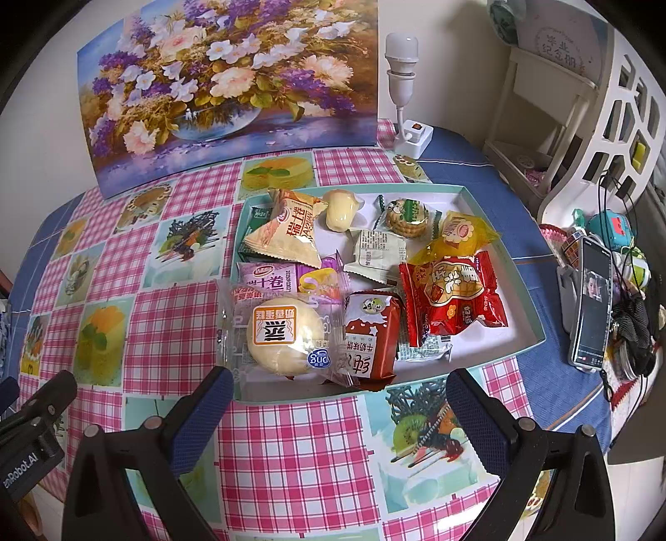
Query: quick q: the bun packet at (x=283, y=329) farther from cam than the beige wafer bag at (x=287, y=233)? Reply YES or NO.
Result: NO
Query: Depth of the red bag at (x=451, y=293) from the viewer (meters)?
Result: 0.176 meters
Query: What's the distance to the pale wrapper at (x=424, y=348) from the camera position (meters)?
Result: 0.194 meters
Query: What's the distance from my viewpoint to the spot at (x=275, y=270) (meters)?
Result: 0.215 meters
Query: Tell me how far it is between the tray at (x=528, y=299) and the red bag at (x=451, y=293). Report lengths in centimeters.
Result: 12.6 centimeters
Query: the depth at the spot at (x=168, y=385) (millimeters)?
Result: 197 millimeters
